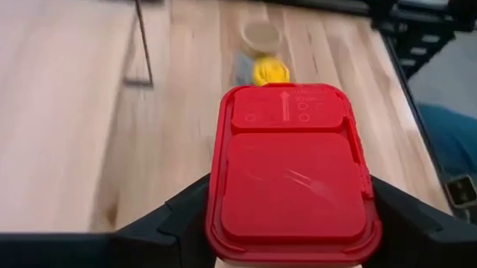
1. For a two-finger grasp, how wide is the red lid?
1.9 in
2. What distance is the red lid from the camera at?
2.9 in
